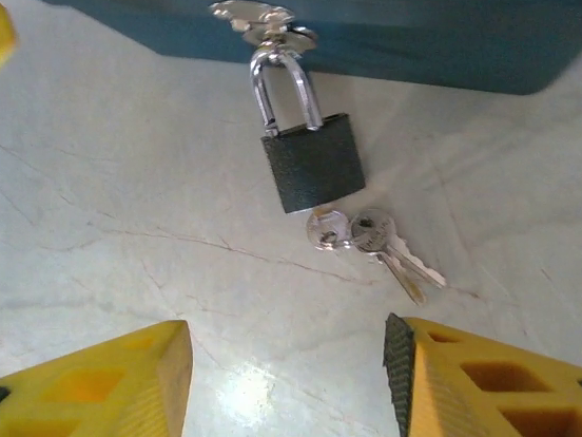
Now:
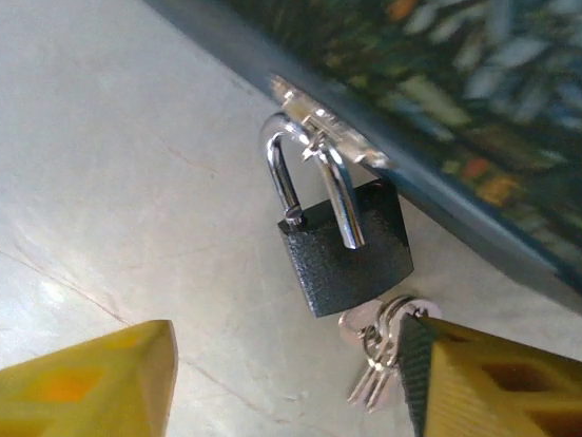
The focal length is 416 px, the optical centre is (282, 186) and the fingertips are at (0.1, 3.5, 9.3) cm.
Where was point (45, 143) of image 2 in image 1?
[151, 153]
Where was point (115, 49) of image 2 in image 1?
[171, 81]
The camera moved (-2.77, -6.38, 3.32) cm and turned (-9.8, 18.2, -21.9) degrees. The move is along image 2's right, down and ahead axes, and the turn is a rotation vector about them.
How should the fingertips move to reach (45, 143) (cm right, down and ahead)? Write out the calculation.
In image 1: (151, 153)
Lens distortion: small
Without the rotation = (151, 153) rotated by (9.8, -18.2, 21.9) degrees = (20, -17)
Parallax in y = -17 − 143 = -160 px
Pixels from centre = -17 − 186 = -203 px
Depth = (focal length × move down − pixels from centre × move ahead) ÷ parallax = (416 × (-6.38) − (-203) × 3.32) ÷ (-160) = (-2654.08 − (-673.96)) ÷ (-160) = -1980.12 ÷ (-160) = 12.4 cm
Right of the camera = (x − centre x) × depth ÷ focal length = (45 − 282) × 12.4 ÷ 416 = -7.1 cm
Down from the camera = (y − centre y) × depth ÷ focal length = (143 − 186) × 12.4 ÷ 416 = -1.3 cm
Offset = (right, down, depth) − fingertips = (-7.1, -1.3, 12.4) − (0.1, 3.5, 9.3) = (-7.2, -4.8, 3.1) cm
Between the fingers? no
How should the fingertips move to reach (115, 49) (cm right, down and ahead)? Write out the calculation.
In image 1: (171, 81)
Lens distortion: small
Without the rotation = (171, 81) rotated by (9.8, -18.2, 21.9) degrees = (76, -90)
Parallax in y = -90 − 49 = -139 px
Pixels from centre = -90 − 186 = -276 px
Depth = (focal length × move down − pixels from centre × move ahead) ÷ parallax = (416 × (-6.38) − (-276) × 3.32) ÷ (-139) = (-2654.08 − (-916.32)) ÷ (-139) = -1737.76 ÷ (-139) = 12.5 cm
Right of the camera = (x − centre x) × depth ÷ focal length = (115 − 282) × 12.5 ÷ 416 = -5.0 cm
Down from the camera = (y − centre y) × depth ÷ focal length = (49 − 186) × 12.5 ÷ 416 = -4.1 cm
Offset = (right, down, depth) − fingertips = (-5.0, -4.1, 12.5) − (0.1, 3.5, 9.3) = (-5.1, -7.6, 3.2) cm
Between the fingers? no
